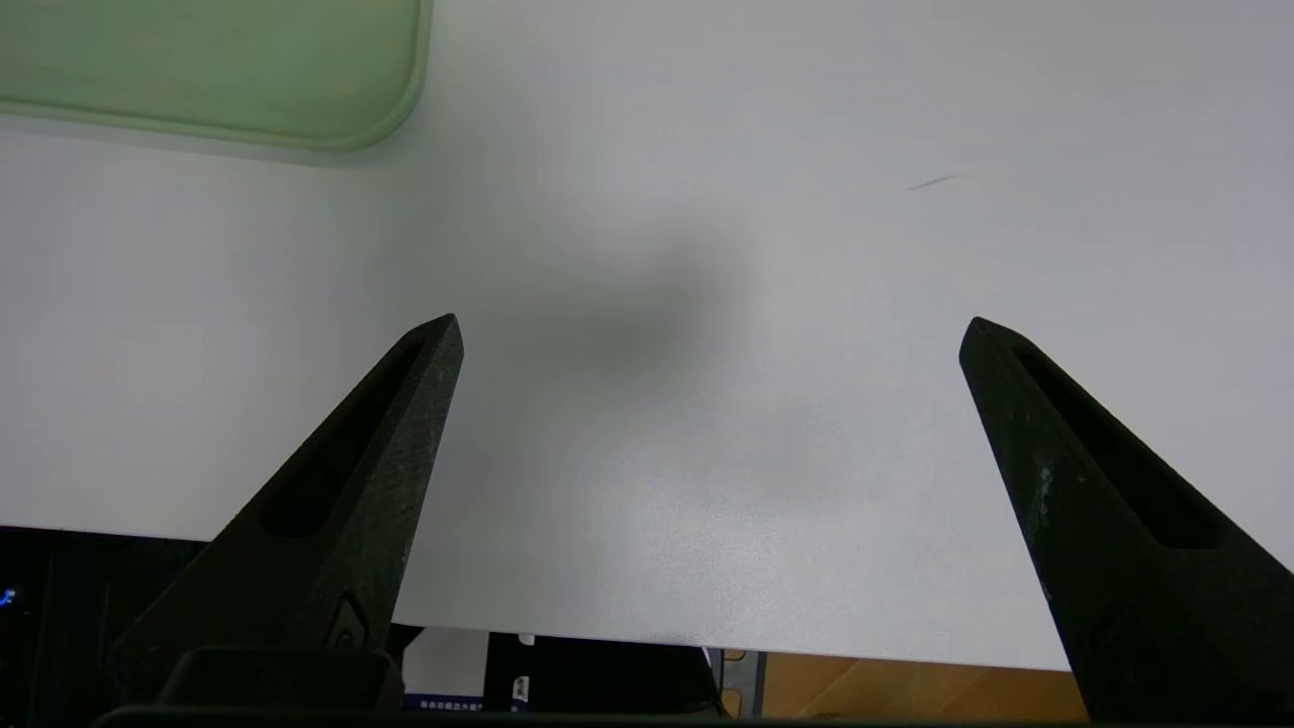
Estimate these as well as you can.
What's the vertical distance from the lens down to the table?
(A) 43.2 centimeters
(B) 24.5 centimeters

B

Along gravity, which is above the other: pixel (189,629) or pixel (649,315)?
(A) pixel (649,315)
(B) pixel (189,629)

B

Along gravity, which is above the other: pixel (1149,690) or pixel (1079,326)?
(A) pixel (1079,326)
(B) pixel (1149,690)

B

